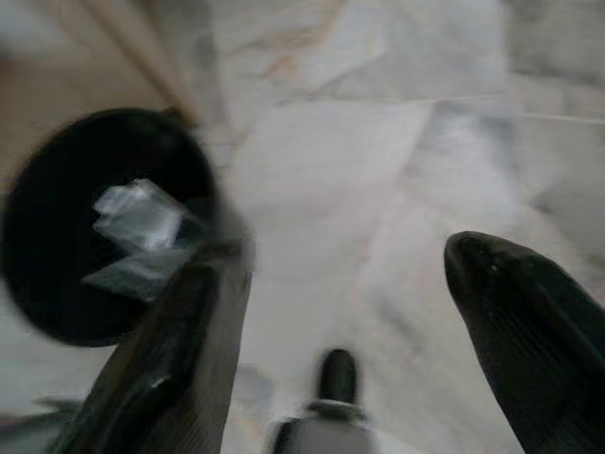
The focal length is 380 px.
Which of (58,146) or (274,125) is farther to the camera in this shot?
(274,125)

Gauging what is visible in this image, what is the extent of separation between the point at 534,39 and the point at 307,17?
49.8cm

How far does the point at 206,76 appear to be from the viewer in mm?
861

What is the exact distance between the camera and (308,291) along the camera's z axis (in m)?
0.687

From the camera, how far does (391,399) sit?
0.621 m

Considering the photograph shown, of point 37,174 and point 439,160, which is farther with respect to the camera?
point 439,160

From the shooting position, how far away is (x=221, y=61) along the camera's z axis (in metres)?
0.864

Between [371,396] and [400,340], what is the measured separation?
10.1 cm

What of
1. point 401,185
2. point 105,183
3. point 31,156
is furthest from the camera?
point 401,185

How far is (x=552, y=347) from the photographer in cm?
6.2

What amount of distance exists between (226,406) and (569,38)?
3.465ft

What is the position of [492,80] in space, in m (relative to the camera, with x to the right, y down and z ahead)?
(0.407, -0.299, 0.813)

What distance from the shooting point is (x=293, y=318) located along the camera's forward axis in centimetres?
67.8

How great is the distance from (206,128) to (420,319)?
579 millimetres

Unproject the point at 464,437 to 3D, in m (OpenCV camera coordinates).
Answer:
(0.254, 0.334, 0.593)

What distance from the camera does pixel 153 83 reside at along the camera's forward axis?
0.659m

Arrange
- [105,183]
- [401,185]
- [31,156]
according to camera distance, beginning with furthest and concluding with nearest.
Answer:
[401,185] > [105,183] > [31,156]

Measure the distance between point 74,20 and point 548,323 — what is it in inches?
23.86

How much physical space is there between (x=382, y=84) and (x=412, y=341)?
52.0cm

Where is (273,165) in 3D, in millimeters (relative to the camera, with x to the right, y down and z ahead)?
(-57, -116, 797)

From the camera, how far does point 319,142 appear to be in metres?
0.795

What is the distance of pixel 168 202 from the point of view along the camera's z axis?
2.039 ft
